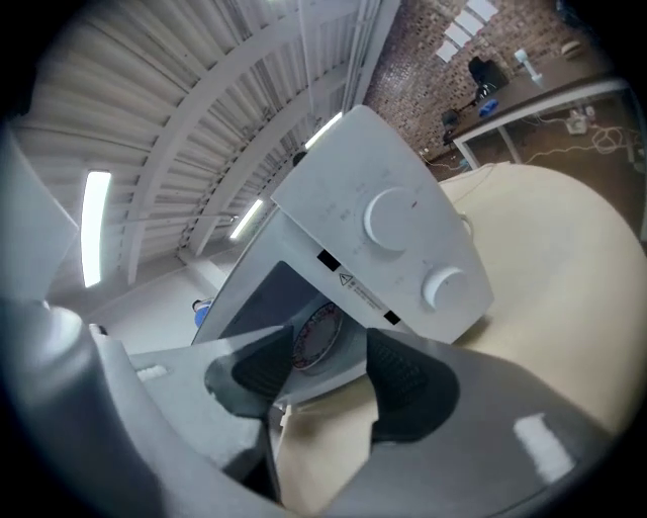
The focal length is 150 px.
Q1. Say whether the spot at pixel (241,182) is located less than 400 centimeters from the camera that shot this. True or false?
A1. True

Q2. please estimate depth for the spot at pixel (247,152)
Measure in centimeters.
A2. ~217.3 centimeters

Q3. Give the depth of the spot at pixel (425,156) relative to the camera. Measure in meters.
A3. ~2.856 meters

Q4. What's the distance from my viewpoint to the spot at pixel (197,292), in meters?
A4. ~2.366 meters

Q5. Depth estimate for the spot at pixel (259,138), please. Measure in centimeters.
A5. ~211.2 centimeters

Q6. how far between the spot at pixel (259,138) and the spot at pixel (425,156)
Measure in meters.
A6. ~3.574 meters

